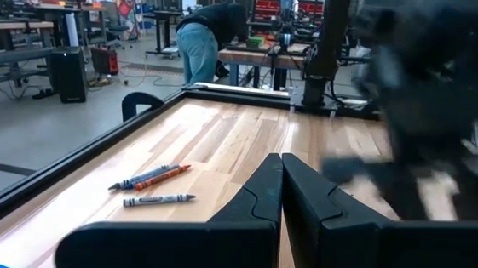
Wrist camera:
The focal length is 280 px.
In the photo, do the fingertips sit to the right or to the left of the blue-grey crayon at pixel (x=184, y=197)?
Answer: Right.
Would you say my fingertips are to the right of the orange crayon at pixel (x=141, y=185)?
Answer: Yes.
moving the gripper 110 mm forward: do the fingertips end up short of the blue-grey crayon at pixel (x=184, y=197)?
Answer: Yes.
